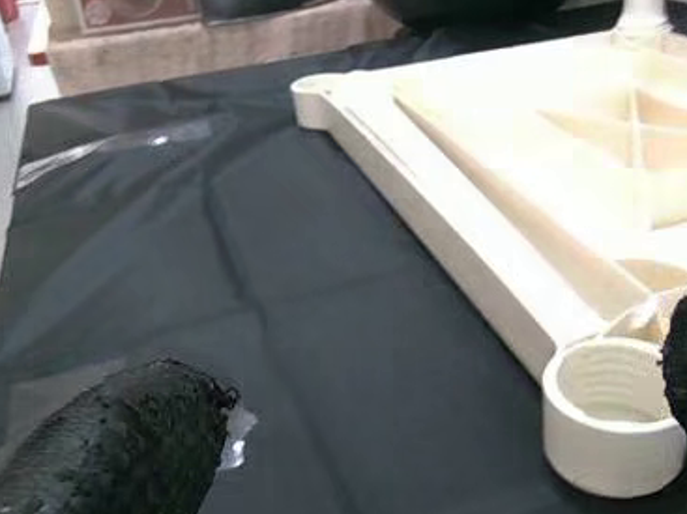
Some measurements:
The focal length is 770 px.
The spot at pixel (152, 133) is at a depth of 28.1 inches.
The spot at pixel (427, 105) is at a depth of 25.0 inches.
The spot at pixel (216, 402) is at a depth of 4.0 inches.
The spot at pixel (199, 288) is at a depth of 17.9 inches.
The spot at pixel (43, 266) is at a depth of 19.9 inches.
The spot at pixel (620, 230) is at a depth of 17.0 inches.
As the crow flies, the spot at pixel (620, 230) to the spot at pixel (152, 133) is 17.6 inches.
